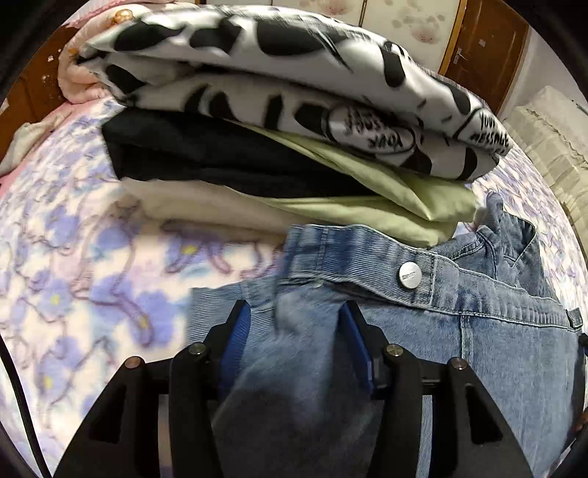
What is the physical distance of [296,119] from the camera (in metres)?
0.097

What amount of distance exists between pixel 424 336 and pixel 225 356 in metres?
0.113

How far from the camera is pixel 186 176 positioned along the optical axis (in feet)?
0.393

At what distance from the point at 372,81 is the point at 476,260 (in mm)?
166

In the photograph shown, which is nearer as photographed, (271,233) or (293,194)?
(293,194)

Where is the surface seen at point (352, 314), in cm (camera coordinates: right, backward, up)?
(2.8, -10.1, -3.1)

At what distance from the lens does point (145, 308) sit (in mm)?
126

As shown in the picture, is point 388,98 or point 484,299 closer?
point 388,98

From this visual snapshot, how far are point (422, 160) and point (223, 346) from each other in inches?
5.28

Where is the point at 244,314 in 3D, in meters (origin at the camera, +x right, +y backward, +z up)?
(-0.024, -0.107, -0.032)

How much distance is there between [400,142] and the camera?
98mm

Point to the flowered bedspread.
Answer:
(74, 276)

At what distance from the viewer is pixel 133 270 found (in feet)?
0.462

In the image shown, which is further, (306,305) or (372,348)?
(306,305)

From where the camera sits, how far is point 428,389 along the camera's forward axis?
6.1 centimetres

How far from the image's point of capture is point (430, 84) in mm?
71

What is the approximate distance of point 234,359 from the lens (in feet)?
0.273
